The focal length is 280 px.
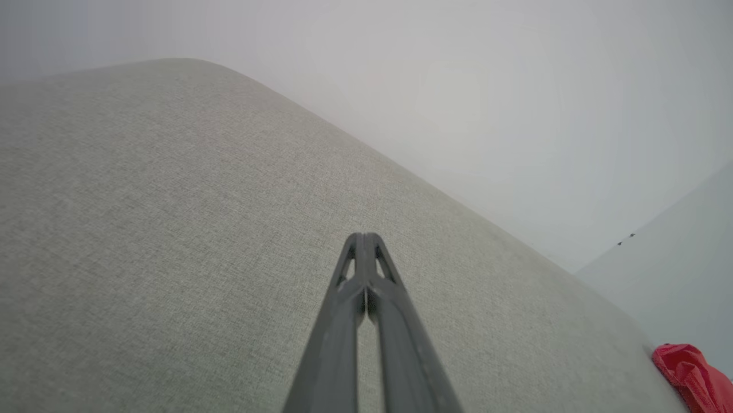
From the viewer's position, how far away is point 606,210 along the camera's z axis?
26.61 inches

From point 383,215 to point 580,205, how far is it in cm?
62.1

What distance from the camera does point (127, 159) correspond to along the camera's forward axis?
215 millimetres

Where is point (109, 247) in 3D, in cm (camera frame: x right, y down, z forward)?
(-15.4, 3.0, 16.5)

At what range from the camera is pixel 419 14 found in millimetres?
515

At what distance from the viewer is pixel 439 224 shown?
14.57 inches

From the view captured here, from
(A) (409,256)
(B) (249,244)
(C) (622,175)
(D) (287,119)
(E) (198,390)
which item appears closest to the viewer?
(E) (198,390)

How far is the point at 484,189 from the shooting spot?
68.6cm

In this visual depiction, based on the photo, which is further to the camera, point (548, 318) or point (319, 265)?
point (548, 318)

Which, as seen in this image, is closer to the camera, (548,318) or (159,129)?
(159,129)

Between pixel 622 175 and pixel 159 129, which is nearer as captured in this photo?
pixel 159 129

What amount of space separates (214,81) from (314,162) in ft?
0.660

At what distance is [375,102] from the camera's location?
61.1 cm

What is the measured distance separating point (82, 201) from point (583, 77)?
74.2cm

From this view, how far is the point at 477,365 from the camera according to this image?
234 millimetres

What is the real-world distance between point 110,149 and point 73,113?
5.9cm

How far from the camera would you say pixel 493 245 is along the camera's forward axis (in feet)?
1.349

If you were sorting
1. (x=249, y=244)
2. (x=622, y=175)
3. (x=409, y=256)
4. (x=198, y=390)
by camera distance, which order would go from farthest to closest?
(x=622, y=175) > (x=409, y=256) > (x=249, y=244) > (x=198, y=390)

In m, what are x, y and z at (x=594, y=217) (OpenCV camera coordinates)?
(0.571, 0.048, 0.690)

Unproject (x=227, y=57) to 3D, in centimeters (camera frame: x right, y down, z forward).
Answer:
(-29.9, -30.4, 60.2)

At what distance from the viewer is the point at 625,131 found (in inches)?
22.58

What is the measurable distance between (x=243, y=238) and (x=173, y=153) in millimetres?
106

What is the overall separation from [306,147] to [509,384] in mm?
320
